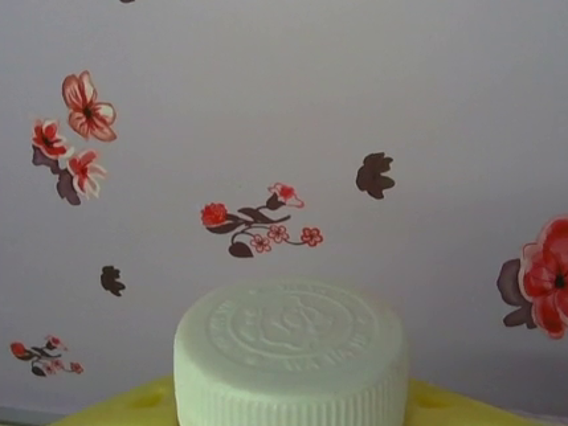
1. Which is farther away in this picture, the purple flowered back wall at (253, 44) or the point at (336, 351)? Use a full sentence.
Out of the purple flowered back wall at (253, 44) and the point at (336, 351), the one further from the camera is the purple flowered back wall at (253, 44).
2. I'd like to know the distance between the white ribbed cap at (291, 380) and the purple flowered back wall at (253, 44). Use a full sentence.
The purple flowered back wall at (253, 44) lies at a distance from the white ribbed cap at (291, 380) of about 38.4 cm.
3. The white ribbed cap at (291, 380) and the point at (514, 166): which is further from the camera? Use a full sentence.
Between the white ribbed cap at (291, 380) and the point at (514, 166), the object deeper in the scene is the point at (514, 166).
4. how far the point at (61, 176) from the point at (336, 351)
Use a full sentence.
The direct distance between the point at (61, 176) and the point at (336, 351) works out to 53.4 cm.
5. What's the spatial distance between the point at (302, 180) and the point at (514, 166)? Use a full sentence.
Measured in 3D, the distance from the point at (302, 180) to the point at (514, 166) is 17.3 cm.
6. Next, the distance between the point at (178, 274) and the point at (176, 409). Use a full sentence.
The point at (178, 274) and the point at (176, 409) sit about 49.0 cm from each other.
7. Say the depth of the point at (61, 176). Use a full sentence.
The point at (61, 176) has a depth from the camera of 53.9 cm.
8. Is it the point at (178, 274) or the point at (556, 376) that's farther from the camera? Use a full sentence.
Between the point at (556, 376) and the point at (178, 274), the one that lies farther from the camera is the point at (178, 274).
